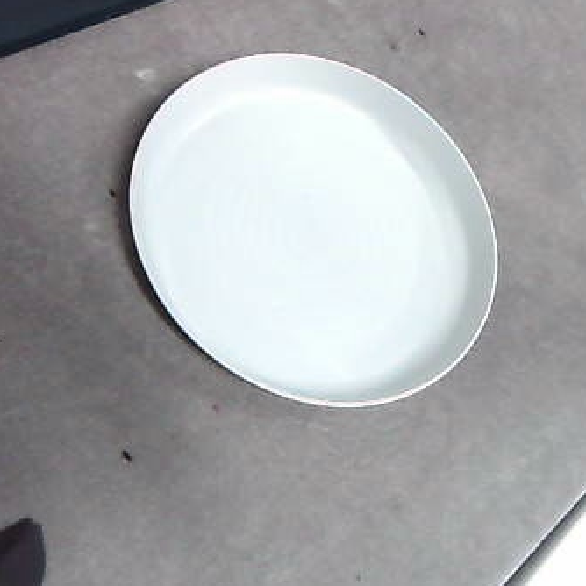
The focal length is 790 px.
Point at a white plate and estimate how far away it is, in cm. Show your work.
Pixel: (314, 234)
Edge pixels: (175, 92), (451, 367)
Size in the image = √((451 - 175)² + (367 - 92)²) = 390 px
Real size ≈ 18.8 cm
Distance = focal length × real size / size in the image = 790 × 18.8 / 390 = 38.1 cm
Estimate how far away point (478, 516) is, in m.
0.385
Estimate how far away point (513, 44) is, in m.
0.499
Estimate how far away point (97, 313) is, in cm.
34.9
